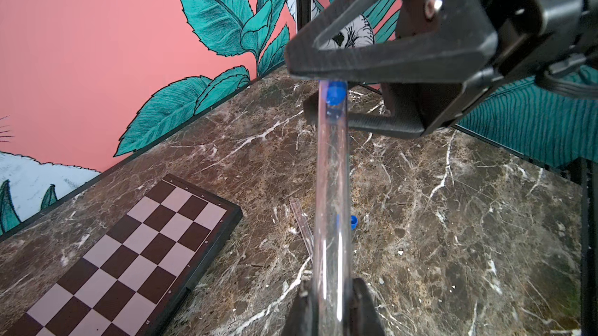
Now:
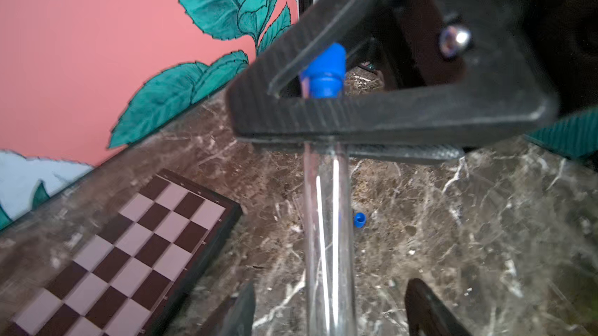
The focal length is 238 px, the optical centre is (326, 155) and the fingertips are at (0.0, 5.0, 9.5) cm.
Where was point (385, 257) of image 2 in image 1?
[376, 256]
